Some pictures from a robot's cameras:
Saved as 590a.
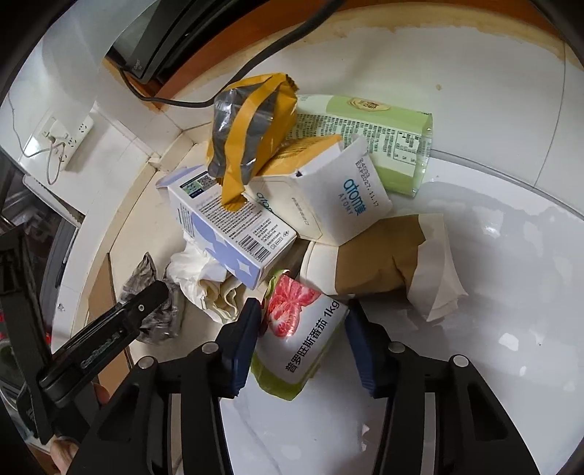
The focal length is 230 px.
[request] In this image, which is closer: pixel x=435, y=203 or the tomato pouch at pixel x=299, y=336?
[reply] The tomato pouch at pixel x=299, y=336.
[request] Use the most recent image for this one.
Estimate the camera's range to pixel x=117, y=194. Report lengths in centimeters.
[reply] 41.8 cm.
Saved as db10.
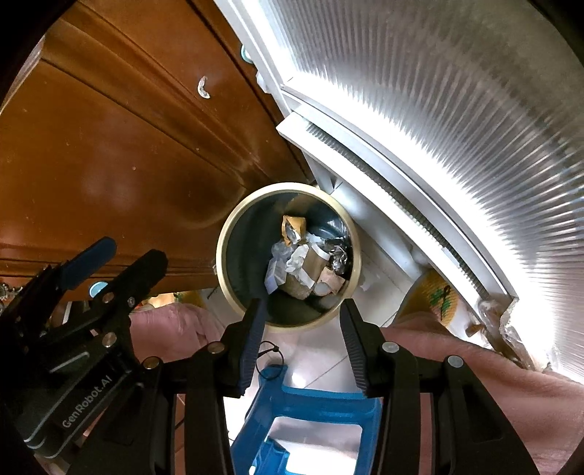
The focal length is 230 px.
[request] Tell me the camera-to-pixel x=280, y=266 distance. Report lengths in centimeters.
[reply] 44.9 cm.
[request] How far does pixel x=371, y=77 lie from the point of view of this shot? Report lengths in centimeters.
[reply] 8.9 cm.
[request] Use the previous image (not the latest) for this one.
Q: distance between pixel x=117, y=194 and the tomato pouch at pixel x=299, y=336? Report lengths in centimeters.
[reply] 59.8 cm.
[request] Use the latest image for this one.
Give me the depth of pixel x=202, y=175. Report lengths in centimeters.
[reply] 26.1 cm.
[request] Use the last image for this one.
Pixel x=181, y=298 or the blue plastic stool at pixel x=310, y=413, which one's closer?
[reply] The blue plastic stool at pixel x=310, y=413.
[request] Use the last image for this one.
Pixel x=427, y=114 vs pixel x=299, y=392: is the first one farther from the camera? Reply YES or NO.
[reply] NO.
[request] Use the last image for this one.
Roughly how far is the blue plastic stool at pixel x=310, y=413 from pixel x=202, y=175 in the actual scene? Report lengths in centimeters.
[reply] 45.1 cm.
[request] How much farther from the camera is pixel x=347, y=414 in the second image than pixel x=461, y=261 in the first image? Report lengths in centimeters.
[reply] 23.3 cm.
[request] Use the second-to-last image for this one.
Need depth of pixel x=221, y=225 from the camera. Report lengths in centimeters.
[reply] 9.9 cm.
